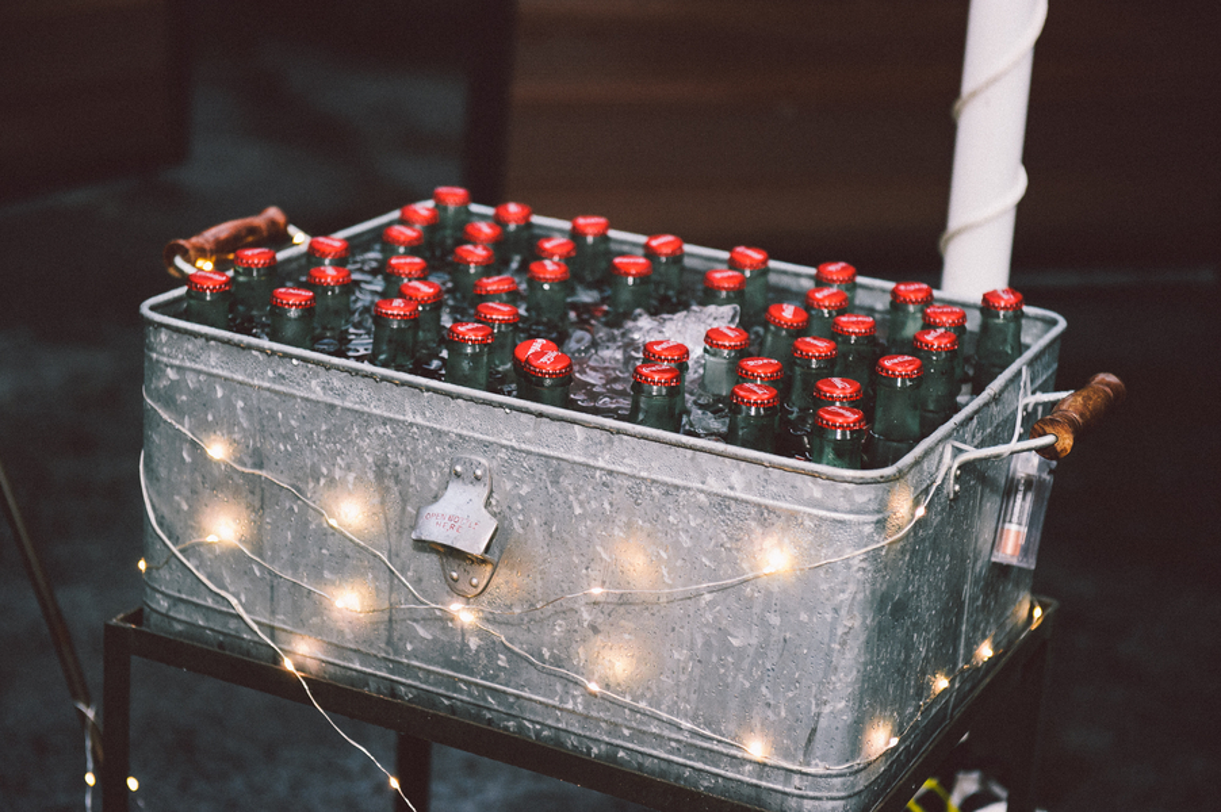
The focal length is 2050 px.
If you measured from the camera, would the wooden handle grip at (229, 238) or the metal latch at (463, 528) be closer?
metal latch

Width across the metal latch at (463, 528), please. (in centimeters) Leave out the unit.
4.8

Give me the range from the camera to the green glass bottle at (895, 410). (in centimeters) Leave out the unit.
122.8

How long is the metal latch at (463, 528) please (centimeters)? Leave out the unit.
8.0

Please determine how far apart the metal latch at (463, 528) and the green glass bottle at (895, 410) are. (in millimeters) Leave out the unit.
271

